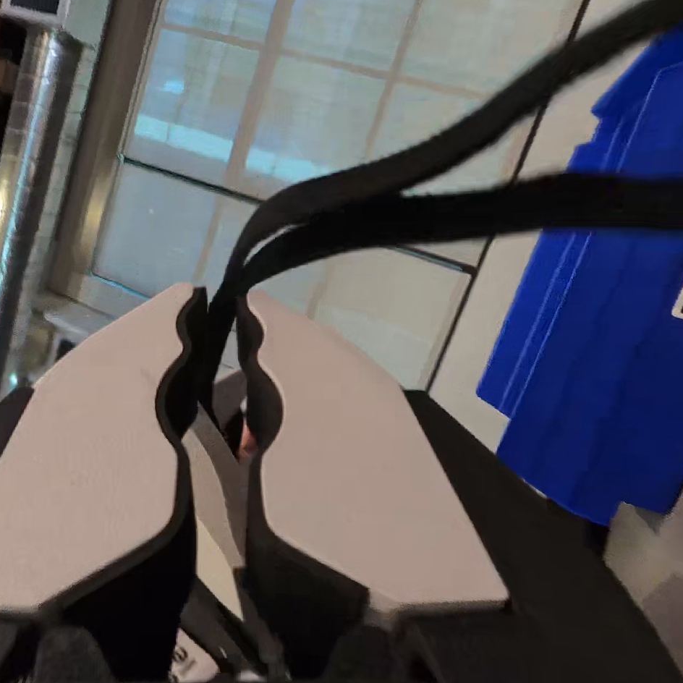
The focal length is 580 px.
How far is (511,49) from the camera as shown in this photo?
280.1cm

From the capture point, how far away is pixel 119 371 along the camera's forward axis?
0.306 ft

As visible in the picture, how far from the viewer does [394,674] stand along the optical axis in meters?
0.063

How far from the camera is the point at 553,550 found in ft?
0.253

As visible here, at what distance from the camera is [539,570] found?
2.93 inches

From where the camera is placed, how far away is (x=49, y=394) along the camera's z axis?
0.087 m

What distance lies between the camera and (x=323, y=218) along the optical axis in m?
0.118
